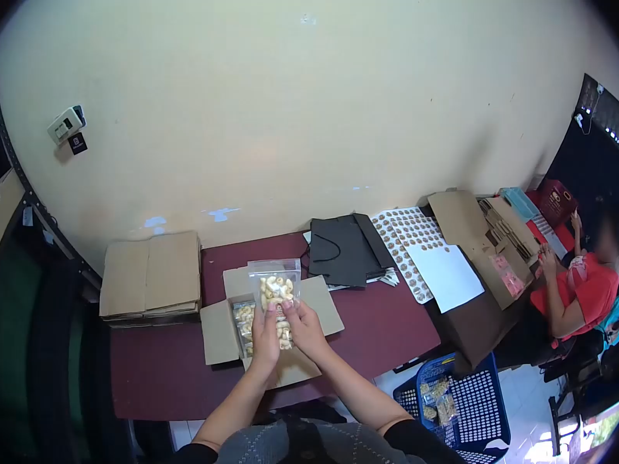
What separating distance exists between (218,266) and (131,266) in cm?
34.2

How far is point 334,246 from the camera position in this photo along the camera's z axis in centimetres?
89.6

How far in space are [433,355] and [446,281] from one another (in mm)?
580

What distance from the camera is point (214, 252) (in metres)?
0.890

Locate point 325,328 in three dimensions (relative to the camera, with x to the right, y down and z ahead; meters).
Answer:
(0.048, 0.280, 0.652)

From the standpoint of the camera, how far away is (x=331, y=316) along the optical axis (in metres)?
0.665

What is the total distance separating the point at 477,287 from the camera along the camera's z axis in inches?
33.31

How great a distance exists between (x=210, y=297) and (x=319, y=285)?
40.0cm

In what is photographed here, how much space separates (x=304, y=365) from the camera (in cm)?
55.7

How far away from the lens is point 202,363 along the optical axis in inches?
22.86

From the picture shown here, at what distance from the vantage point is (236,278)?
710 millimetres

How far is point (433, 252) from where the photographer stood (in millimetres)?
952

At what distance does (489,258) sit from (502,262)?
0.106 meters

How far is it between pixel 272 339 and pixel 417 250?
2.598 feet

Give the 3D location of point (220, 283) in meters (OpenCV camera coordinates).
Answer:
(-0.330, 0.193, 0.825)

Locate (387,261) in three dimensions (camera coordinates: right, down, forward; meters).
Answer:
(0.312, 0.117, 0.905)

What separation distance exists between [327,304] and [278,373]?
0.828 ft

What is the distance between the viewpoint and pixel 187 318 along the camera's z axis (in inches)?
24.18
